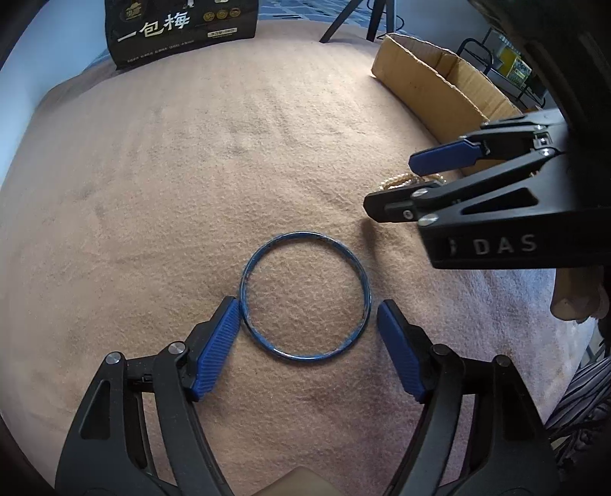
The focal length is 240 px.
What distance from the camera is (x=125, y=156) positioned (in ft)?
0.473

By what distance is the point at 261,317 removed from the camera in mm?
115

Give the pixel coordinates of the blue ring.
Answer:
(305, 295)

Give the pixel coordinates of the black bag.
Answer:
(179,30)

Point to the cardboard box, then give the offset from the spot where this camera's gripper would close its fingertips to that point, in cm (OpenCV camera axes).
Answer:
[438, 82], offset (11.9, -17.7, 2.0)

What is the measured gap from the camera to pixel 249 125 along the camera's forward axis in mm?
170

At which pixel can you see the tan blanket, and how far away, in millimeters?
(190,171), 145 millimeters

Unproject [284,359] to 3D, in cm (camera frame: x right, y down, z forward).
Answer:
(-1.1, 6.0, 10.9)

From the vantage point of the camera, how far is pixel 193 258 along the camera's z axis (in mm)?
122

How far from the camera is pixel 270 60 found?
227 millimetres

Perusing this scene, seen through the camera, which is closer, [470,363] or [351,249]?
[470,363]

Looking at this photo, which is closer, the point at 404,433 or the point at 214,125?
the point at 404,433

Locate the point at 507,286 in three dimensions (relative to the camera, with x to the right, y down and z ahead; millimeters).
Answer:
(169, 38, 142)

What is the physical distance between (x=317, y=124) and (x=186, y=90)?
0.484 ft

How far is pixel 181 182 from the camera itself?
140mm

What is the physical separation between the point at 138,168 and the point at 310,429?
0.208 metres

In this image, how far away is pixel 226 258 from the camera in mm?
125

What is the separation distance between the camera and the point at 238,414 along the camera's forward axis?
9.4cm

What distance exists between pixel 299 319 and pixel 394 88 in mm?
258

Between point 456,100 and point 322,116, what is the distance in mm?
122

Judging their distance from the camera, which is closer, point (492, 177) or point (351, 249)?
point (492, 177)
